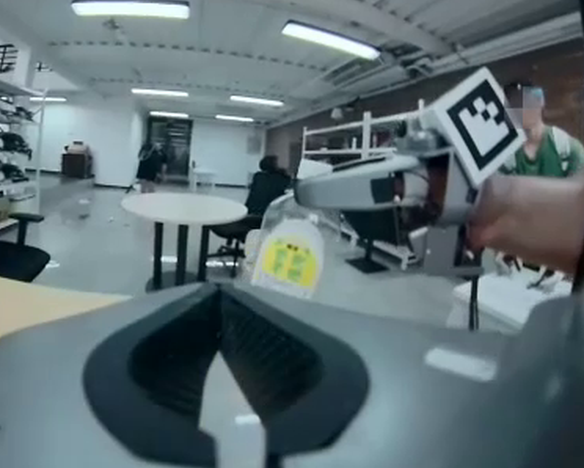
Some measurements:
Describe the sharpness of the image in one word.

Blurry

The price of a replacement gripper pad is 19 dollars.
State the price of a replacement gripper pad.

19 dollars

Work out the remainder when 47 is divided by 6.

The remainder when 47 is divided by 6 is 5.

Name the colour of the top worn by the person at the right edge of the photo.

Green and white

From the spot at <280, 10>, how far is the held bottle at <288, 256>, in meters?

2.86

which one is more distant the held bottle at <288, 256> or the spot at <294, 96>

spot at <294, 96>

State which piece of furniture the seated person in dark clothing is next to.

The seated person is next to a round white table.

